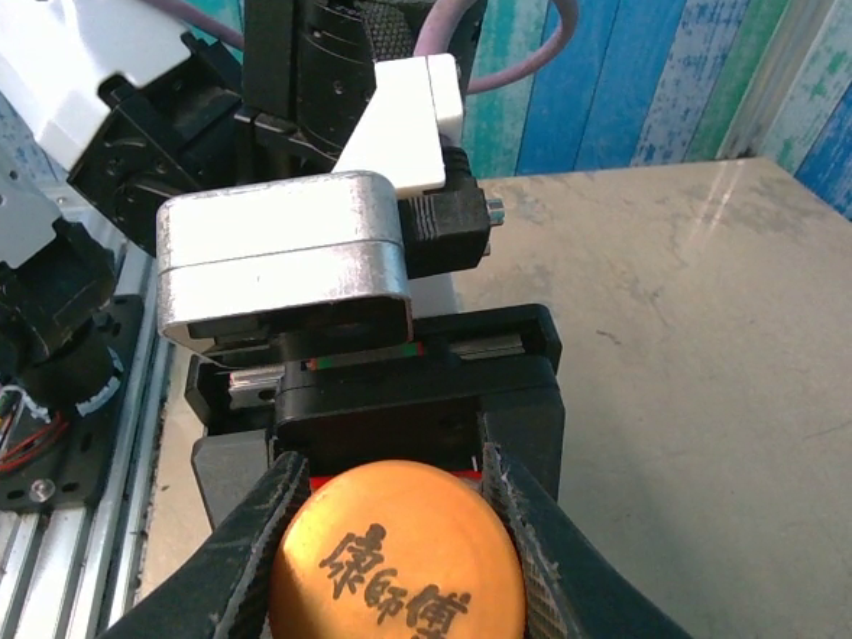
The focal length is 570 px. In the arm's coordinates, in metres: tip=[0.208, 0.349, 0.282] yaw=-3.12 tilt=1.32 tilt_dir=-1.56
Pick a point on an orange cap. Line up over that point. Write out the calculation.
Orange cap: pixel (397, 581)
Spot straight below the gripper: below the picture
Error right in the picture ≈ -0.001 m
Error up in the picture ≈ -0.024 m, after correcting for the viewing angle (in raw pixels, the point is above the landing spot)
Picture right, in the arm's axes = (cos(yaw), sin(yaw)) = (cos(-3.12), sin(-3.12)) = (-1.000, -0.022)
Picture up, in the arm's axes = (-sin(yaw), cos(yaw)) = (0.022, -1.000)
Move = error right × picture right + error up × picture up = -0.001 × (-1.000, -0.022) + (-0.024) × (0.022, -1.000) = (0.000, 0.024) m
Goal = tip + move = (0.208, 0.349) + (0.000, 0.024) = (0.208, 0.373) m
Distance to move = √(0.000² + 0.024²) = 0.024 m
Lined up before the move (within 0.02 m)? 0.024 ≥ 0.02, so no
